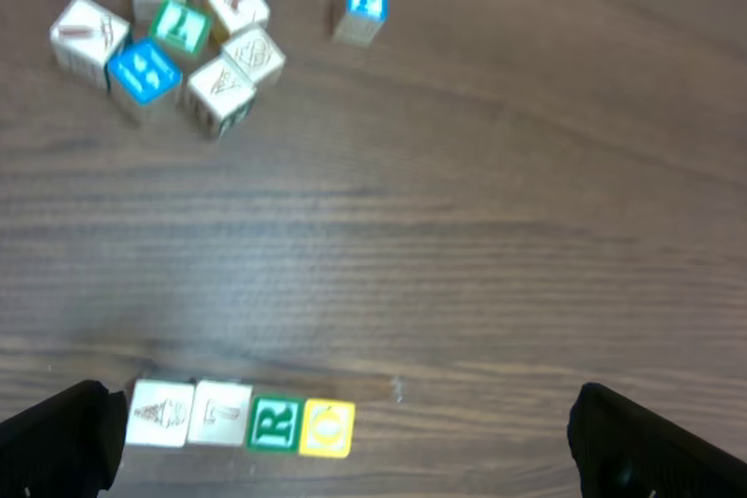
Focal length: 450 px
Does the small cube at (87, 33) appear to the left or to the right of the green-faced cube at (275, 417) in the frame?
Left.
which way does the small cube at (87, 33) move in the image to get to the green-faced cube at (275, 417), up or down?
Down.
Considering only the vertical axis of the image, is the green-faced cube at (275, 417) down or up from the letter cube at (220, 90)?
Down.
